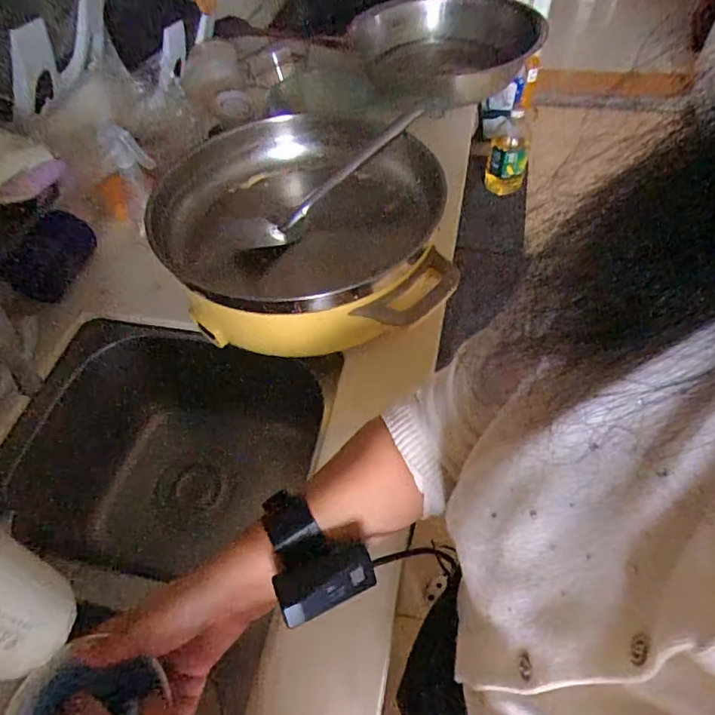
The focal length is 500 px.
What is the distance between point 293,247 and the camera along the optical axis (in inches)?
25.29

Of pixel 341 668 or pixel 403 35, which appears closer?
pixel 341 668

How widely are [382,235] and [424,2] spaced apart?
579 millimetres

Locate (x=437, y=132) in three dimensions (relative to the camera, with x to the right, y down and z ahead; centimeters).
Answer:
(16.1, -45.3, 100.3)

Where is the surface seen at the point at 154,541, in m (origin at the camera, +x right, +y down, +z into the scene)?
(-0.269, 0.243, 0.659)

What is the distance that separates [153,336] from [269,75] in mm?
648

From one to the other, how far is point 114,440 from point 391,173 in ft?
1.688

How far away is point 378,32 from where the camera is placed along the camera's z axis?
101.4 centimetres

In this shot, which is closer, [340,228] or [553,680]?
[553,680]

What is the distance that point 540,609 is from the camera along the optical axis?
221mm

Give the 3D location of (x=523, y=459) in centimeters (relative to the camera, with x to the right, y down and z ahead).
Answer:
(7.7, 4.8, 23.3)

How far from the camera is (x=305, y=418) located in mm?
725

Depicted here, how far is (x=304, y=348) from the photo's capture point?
22.64 inches

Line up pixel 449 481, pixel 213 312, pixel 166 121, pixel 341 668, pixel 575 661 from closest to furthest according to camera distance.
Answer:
1. pixel 575 661
2. pixel 449 481
3. pixel 341 668
4. pixel 213 312
5. pixel 166 121

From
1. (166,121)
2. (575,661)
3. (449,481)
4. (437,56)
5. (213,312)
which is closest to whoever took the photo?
(575,661)

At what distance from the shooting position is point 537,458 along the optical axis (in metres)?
0.226

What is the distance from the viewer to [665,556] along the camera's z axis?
17.4 cm

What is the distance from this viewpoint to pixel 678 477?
172 millimetres

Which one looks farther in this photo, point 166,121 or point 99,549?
point 166,121

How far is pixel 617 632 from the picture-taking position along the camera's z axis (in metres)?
0.188

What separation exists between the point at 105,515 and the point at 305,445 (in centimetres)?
27.4

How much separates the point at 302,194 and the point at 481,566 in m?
0.633

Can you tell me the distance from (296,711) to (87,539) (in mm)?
365
